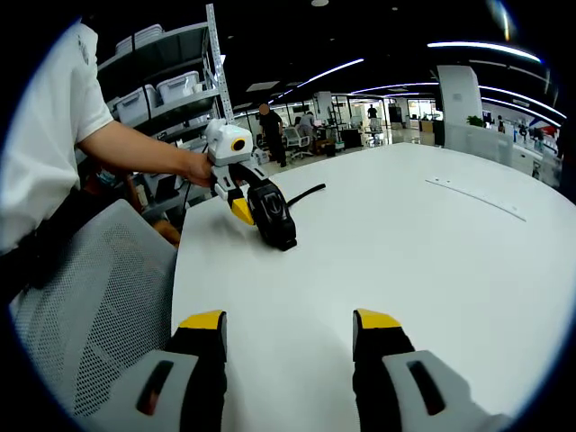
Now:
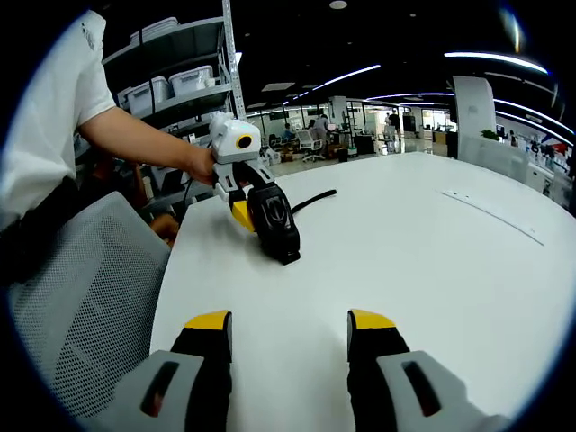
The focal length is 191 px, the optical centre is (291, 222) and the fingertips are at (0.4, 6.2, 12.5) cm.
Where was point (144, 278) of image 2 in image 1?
[155, 279]
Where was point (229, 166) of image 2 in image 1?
[226, 167]
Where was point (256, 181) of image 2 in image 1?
[251, 179]
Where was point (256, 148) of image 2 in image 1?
[249, 149]
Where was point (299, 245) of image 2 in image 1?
[295, 233]
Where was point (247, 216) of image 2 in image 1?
[247, 211]
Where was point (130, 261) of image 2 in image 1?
[141, 264]
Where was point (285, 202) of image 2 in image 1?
[281, 197]
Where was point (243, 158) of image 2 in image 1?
[238, 160]
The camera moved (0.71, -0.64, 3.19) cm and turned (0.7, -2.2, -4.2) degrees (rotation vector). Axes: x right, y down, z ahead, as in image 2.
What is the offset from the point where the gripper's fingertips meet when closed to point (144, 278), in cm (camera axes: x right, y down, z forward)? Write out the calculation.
Same point in image 1: (155, 279)
Lens distortion: too large to triangulate
Estimated depth: about 21.8 cm
Right of the camera: about -22.4 cm
Down from the camera: about 8.5 cm
From the fingertips = (right, down, depth) - fingertips = (-22.4, 8.5, 21.8) - (0.4, 6.2, 12.5) = (-22.8, 2.3, 9.3) cm
Between the fingers? no
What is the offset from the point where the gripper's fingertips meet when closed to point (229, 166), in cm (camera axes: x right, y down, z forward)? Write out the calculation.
Same point in image 1: (226, 167)
Lens distortion: small
With the camera's turn undone = (226, 167) rotated by (-0.7, 2.2, 4.2) degrees = (238, 166)
Disparity in x = 238 - 229 = 9 px, too small to triangulate
Estimated depth: about 30.2 cm
Right of the camera: about -10.4 cm
Down from the camera: about -9.6 cm
From the fingertips = (right, down, depth) - fingertips = (-10.4, -9.6, 30.2) - (0.4, 6.2, 12.5) = (-10.8, -15.8, 17.7) cm
Between the fingers? no
